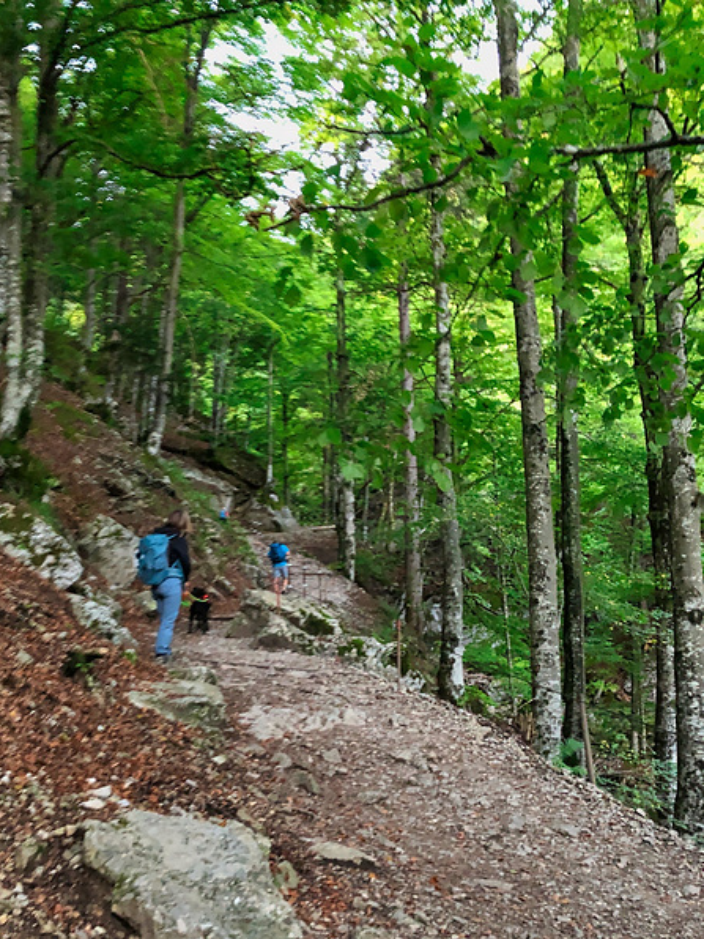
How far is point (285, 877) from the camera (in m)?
4.156
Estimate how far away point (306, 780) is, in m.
5.785
